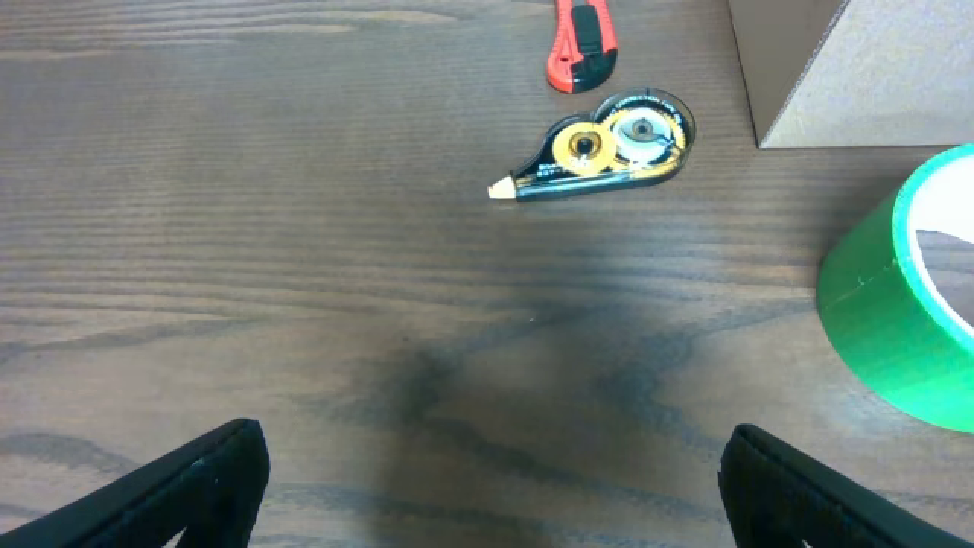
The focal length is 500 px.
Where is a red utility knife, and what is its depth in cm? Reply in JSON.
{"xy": [583, 55], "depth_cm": 26.5}
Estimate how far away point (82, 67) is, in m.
0.36
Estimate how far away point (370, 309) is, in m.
0.24
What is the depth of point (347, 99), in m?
0.31
